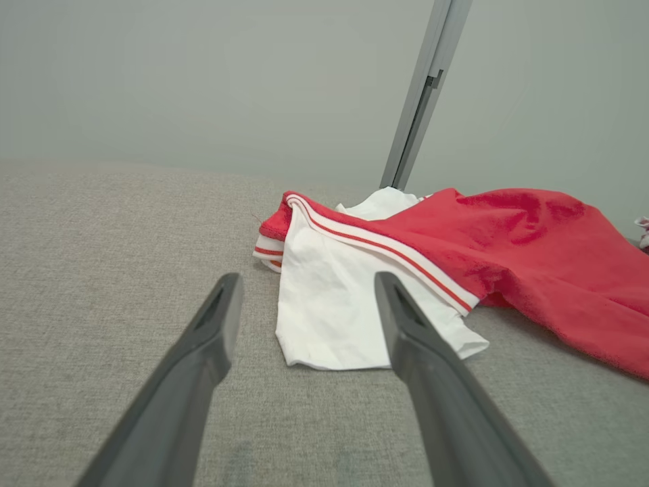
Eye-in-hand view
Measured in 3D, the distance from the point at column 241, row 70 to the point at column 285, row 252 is 51.9 cm.
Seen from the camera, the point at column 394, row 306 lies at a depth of 8.8 cm.
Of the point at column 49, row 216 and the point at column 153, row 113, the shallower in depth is the point at column 49, row 216.
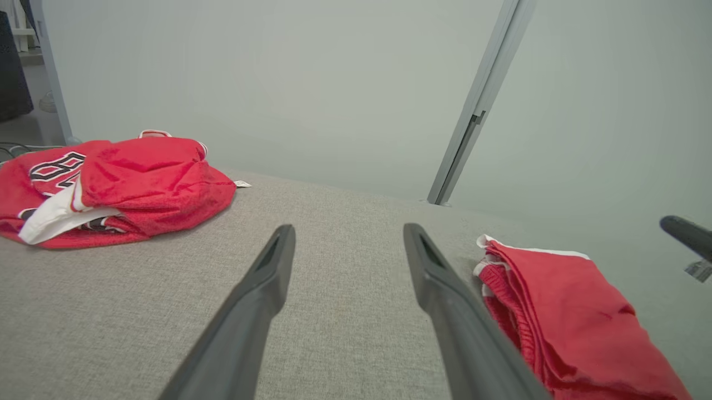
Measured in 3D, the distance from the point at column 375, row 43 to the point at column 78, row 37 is 66.0 cm.
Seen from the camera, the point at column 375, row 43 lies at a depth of 58.7 cm.
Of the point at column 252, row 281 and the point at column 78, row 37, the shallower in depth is the point at column 252, row 281.
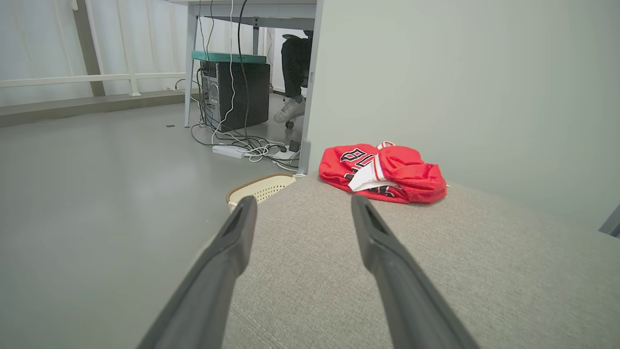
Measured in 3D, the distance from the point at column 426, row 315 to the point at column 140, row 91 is 257.5 cm.
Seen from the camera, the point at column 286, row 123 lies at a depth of 198.3 cm.
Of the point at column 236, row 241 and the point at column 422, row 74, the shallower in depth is the point at column 236, row 241.
